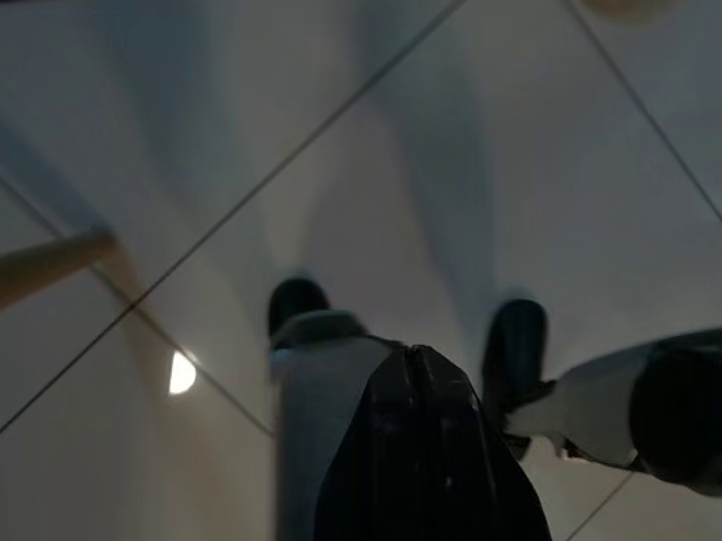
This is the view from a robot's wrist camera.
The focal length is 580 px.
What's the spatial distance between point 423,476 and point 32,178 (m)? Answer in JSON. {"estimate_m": 0.586}
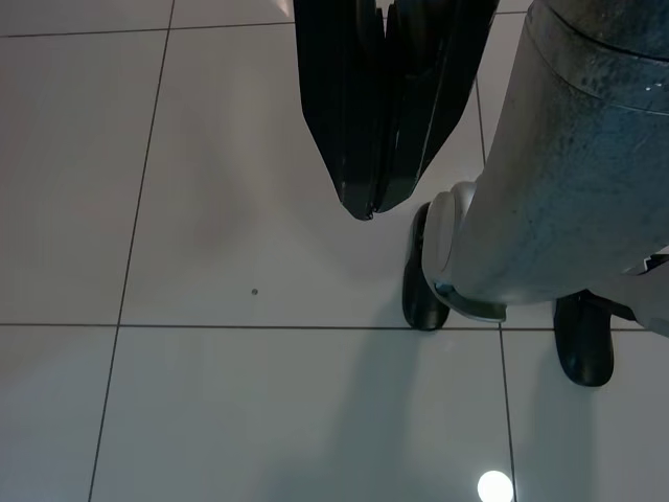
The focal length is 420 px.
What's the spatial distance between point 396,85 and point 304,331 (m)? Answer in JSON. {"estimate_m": 0.580}
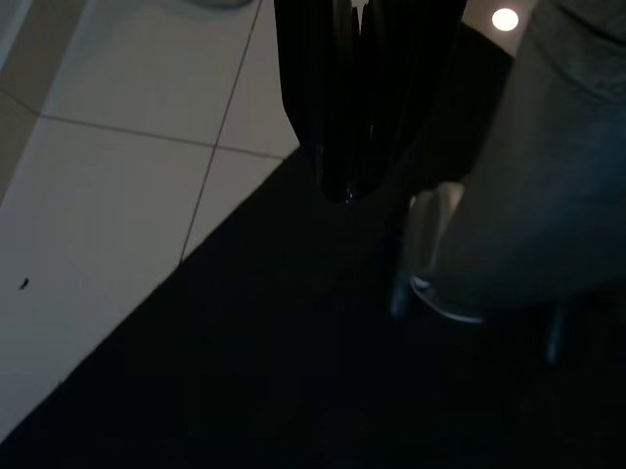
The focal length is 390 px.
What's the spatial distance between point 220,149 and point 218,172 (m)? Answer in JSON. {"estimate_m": 0.045}
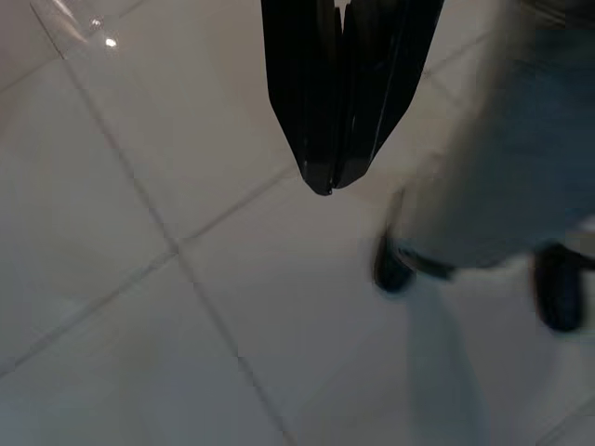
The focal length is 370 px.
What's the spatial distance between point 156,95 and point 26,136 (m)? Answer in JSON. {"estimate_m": 0.304}
